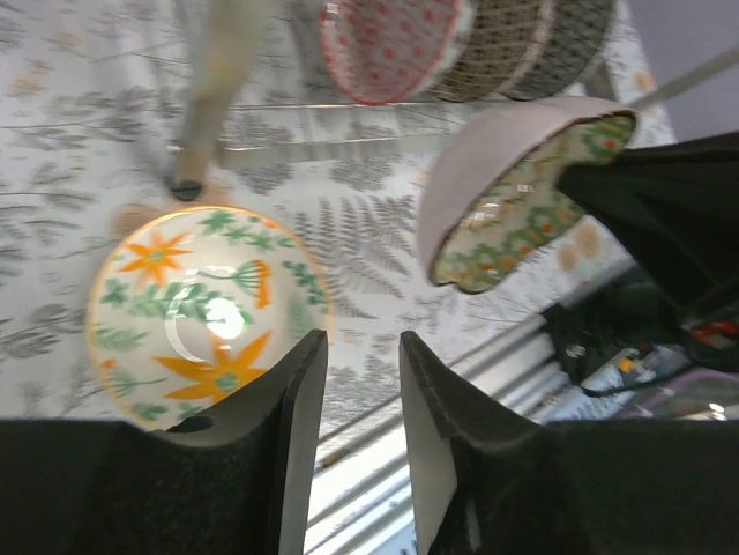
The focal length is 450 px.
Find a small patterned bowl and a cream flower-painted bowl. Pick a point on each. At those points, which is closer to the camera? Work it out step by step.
Small patterned bowl: at (388, 49), depth: about 30.9 cm
Cream flower-painted bowl: at (211, 291), depth: about 27.5 cm
Compare the depths: 27.5 < 30.9
Closer: cream flower-painted bowl
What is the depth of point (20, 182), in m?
0.258
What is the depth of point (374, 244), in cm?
35.9
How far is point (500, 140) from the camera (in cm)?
15.0
